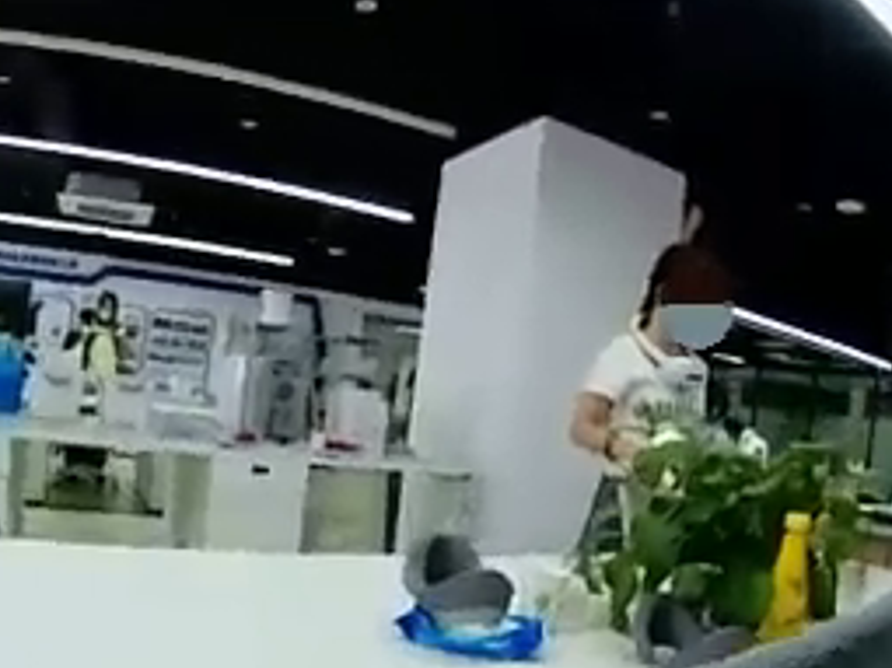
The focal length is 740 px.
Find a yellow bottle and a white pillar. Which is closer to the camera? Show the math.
Yellow bottle: pixel (792, 571), depth ≈ 80.1 cm
White pillar: pixel (550, 229), depth ≈ 367.5 cm
Compare the depths: 80.1 < 367.5
Closer: yellow bottle
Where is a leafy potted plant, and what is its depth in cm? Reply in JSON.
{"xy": [704, 501], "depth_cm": 87.4}
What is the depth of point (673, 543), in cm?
87.4
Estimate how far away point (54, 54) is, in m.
3.334
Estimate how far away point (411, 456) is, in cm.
364.0
